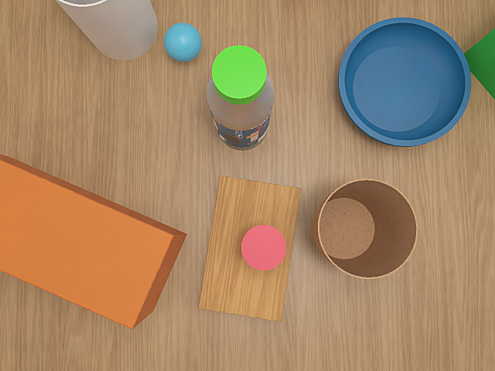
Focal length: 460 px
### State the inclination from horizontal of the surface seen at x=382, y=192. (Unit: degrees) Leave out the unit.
86

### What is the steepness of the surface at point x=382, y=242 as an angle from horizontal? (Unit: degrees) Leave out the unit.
84

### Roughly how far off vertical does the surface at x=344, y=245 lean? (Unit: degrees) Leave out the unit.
90

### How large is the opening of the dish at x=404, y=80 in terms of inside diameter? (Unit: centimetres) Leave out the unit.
9.5

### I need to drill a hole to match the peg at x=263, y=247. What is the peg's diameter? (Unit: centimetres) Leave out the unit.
3.3

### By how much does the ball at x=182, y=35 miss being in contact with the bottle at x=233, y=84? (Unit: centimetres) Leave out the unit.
4.4

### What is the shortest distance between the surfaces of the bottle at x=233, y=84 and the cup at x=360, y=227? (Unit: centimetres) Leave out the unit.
6.5

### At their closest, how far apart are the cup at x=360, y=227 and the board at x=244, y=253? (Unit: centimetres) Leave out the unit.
1.3

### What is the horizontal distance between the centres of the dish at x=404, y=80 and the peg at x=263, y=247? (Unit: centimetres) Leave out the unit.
17.1

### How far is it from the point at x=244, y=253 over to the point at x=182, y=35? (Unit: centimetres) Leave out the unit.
17.5

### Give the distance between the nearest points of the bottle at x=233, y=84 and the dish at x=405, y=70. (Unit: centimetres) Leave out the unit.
5.8

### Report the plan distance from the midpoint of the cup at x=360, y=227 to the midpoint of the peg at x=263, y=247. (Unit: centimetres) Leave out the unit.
6.7

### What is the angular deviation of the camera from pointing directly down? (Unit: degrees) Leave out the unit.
5

